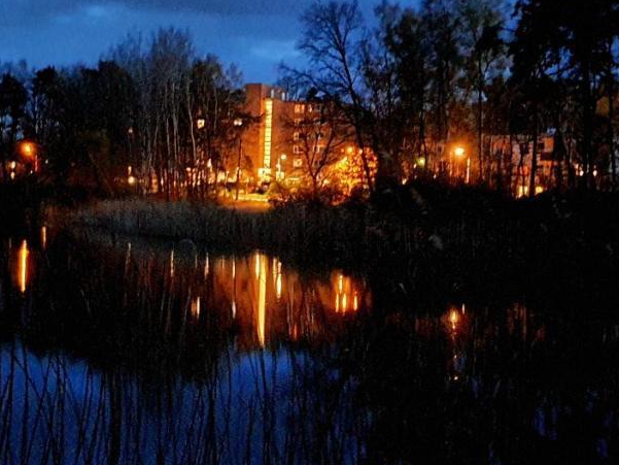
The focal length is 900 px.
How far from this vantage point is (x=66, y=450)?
7.05m

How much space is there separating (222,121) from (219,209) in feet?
98.8

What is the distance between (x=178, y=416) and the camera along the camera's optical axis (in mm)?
8133

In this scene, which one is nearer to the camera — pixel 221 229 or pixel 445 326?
pixel 445 326

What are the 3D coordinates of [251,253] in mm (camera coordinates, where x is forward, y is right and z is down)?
(24933, -1597, 566)

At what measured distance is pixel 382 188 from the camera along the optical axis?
28046 millimetres

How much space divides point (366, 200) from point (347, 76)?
946 cm

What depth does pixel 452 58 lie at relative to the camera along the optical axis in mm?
40421

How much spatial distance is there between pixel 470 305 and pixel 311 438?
27.9 feet

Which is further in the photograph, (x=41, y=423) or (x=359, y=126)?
(x=359, y=126)

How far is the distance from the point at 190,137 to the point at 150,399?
4223 centimetres

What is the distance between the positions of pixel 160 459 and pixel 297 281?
1317 centimetres

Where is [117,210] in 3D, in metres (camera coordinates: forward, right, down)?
(33.92, -7.22, -0.82)

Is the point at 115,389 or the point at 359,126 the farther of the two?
the point at 359,126

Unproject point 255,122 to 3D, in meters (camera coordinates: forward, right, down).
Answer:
(64.02, -3.82, -7.86)

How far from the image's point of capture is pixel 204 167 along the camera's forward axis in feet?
162

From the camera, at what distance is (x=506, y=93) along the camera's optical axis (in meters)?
40.0

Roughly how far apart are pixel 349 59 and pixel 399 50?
5290 mm

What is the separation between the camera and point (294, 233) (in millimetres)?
24010

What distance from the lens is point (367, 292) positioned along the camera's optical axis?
16.9 m

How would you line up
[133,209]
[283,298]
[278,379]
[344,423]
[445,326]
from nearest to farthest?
[344,423] < [278,379] < [445,326] < [283,298] < [133,209]

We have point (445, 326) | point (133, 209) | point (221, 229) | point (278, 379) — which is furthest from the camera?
point (133, 209)

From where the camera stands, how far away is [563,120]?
38236mm
